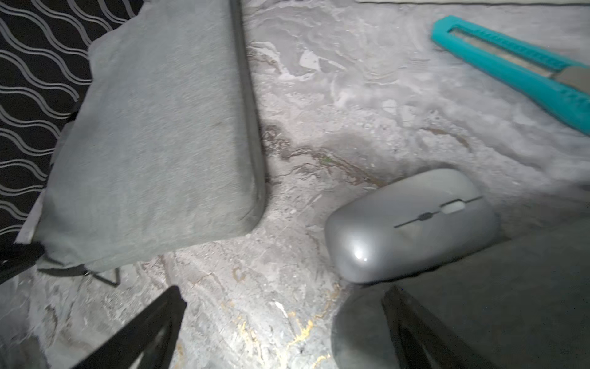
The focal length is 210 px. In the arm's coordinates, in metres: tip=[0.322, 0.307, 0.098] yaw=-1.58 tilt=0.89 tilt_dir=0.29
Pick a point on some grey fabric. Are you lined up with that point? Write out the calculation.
Grey fabric: at (156, 182)
Where the gripper would land if lowered vertically: (326, 288)
Error right in the picture ≈ -0.174 m
Error up in the picture ≈ 0.095 m
Picture right, in the arm's axes = (cos(yaw), sin(yaw)) = (cos(-1.58), sin(-1.58)) = (-0.009, -1.000)
Picture up, in the arm's axes = (-sin(yaw), cos(yaw)) = (1.000, -0.009)
Move = error right * picture right + error up * picture up = -0.174 * (-0.009, -1.000) + 0.095 * (1.000, -0.009) = (0.097, 0.173) m
New position = tip + move = (0.322, 0.307) + (0.097, 0.173) = (0.419, 0.480) m
Distance to move = sqrt(0.097^2 + 0.173^2) = 0.198 m
Lined up (within 0.02 m)? 0.198 >= 0.02, so no
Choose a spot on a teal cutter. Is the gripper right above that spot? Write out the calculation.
Teal cutter: at (501, 57)
Where the gripper would land if lowered vertically: (326, 288)
Error right in the picture ≈ 0.151 m
Error up in the picture ≈ 0.159 m
Picture right, in the arm's axes = (cos(yaw), sin(yaw)) = (cos(-1.58), sin(-1.58)) = (-0.009, -1.000)
Picture up, in the arm's axes = (-sin(yaw), cos(yaw)) = (1.000, -0.009)
Move = error right * picture right + error up * picture up = 0.151 * (-0.009, -1.000) + 0.159 * (1.000, -0.009) = (0.158, -0.152) m
New position = tip + move = (0.322, 0.307) + (0.158, -0.152) = (0.480, 0.155) m
Distance to move = sqrt(0.158^2 + (-0.152)^2) = 0.219 m
Lined up (within 0.02 m)? 0.219 >= 0.02, so no
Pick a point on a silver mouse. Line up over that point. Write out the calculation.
Silver mouse: at (427, 219)
Where the gripper would land if lowered vertically: (326, 288)
Error right in the picture ≈ 0.075 m
Error up in the picture ≈ 0.043 m
Picture right, in the arm's axes = (cos(yaw), sin(yaw)) = (cos(-1.58), sin(-1.58)) = (-0.009, -1.000)
Picture up, in the arm's axes = (-sin(yaw), cos(yaw)) = (1.000, -0.009)
Move = error right * picture right + error up * picture up = 0.075 * (-0.009, -1.000) + 0.043 * (1.000, -0.009) = (0.042, -0.075) m
New position = tip + move = (0.322, 0.307) + (0.042, -0.075) = (0.364, 0.232) m
Distance to move = sqrt(0.042^2 + (-0.075)^2) = 0.086 m
Lined up before moving (within 0.02 m)? 0.086 >= 0.02, so no
